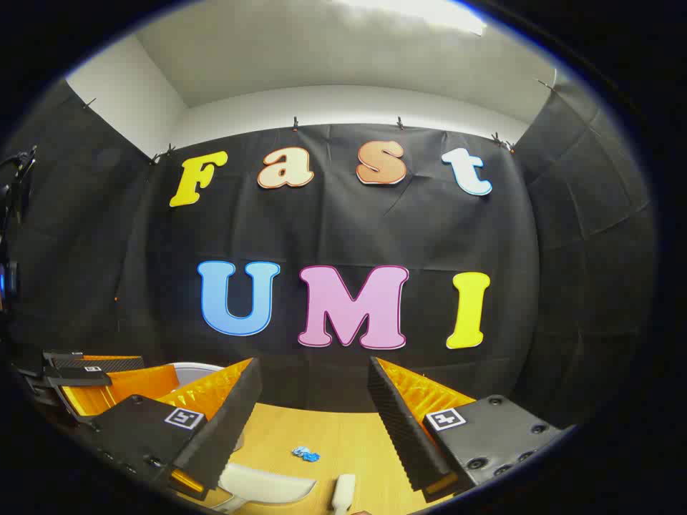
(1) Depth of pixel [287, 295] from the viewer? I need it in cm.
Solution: Its depth is about 67.9 cm.
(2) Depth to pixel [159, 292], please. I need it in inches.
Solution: Estimated at 26.5 in.
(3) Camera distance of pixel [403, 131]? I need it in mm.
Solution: Pixel [403, 131] sits about 831 mm away.
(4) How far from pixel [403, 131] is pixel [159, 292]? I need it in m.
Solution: Estimated: 1.270 m.
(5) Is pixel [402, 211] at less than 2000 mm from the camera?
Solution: yep
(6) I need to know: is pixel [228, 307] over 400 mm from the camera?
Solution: yep
